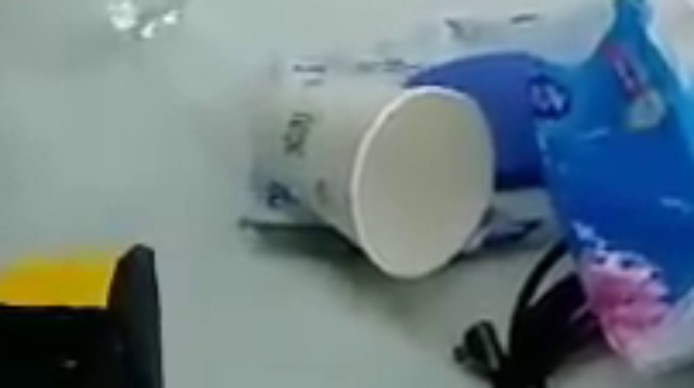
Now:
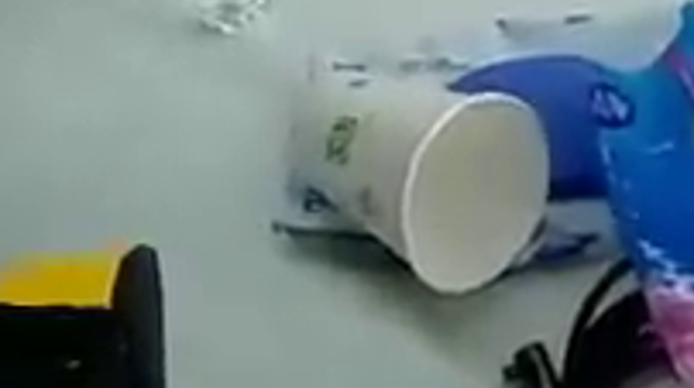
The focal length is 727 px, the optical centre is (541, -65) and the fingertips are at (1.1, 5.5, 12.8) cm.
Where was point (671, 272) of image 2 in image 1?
[602, 250]
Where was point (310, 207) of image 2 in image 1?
[275, 203]
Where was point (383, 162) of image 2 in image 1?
[333, 155]
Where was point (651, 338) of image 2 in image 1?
[589, 316]
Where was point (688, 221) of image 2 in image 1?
[617, 201]
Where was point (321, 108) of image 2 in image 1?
[280, 107]
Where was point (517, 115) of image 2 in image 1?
[459, 107]
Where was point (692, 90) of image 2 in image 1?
[625, 81]
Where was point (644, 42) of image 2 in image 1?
[583, 37]
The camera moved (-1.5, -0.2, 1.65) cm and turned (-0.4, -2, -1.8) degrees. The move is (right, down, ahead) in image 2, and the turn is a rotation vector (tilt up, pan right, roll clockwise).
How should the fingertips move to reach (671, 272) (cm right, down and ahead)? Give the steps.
Match in image 1: (602, 250)
Lens distortion: too large to triangulate
Estimated depth ≈ 19.7 cm
Right of the camera ≈ 3.9 cm
Down from the camera ≈ 10.0 cm
Offset = (right, down, depth) - fingertips = (3.9, 10.0, 19.7) - (1.1, 5.5, 12.8) = (2.8, 4.5, 6.9) cm
Between the fingers? no
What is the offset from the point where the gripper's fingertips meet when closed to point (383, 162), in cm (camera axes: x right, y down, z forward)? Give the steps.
Match in image 1: (333, 155)
Lens distortion: too large to triangulate
Estimated depth ≈ 22.7 cm
Right of the camera ≈ -5.2 cm
Down from the camera ≈ 7.5 cm
Offset = (right, down, depth) - fingertips = (-5.2, 7.5, 22.7) - (1.1, 5.5, 12.8) = (-6.3, 2.0, 9.9) cm
Between the fingers? no
